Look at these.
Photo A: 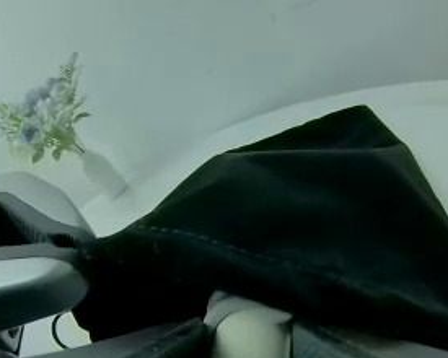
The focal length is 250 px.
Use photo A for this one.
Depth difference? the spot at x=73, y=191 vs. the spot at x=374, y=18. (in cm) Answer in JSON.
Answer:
{"value_cm": 33.5}
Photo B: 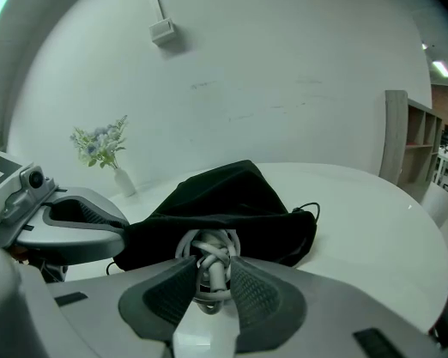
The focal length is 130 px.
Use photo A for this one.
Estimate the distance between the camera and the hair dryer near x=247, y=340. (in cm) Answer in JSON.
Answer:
{"value_cm": 9.0}
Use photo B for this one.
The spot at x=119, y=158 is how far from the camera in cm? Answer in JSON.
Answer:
{"value_cm": 51.2}
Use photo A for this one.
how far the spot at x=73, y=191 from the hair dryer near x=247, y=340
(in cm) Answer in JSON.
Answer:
{"value_cm": 77.2}
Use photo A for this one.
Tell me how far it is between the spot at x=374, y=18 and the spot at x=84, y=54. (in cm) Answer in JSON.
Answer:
{"value_cm": 60.2}
